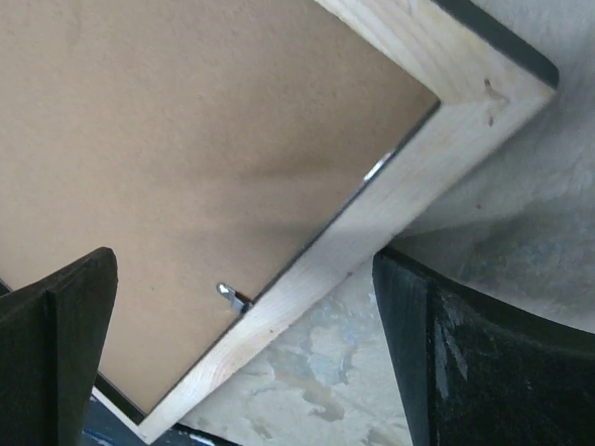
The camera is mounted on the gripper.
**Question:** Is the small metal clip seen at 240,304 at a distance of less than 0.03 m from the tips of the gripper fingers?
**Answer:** No

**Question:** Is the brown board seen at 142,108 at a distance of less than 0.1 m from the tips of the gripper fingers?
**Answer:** Yes

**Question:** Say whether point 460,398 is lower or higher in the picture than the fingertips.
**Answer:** Lower

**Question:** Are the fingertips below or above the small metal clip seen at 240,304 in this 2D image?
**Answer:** Above

